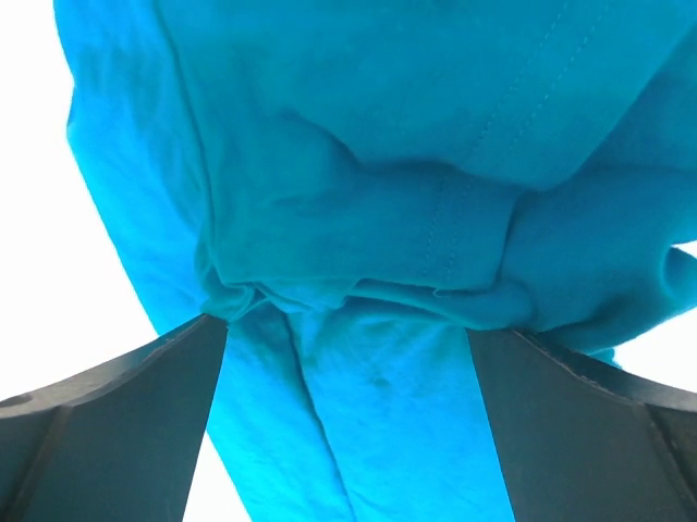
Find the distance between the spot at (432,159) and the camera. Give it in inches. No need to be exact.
5 inches
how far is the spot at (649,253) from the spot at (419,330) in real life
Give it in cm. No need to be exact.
7 centimeters
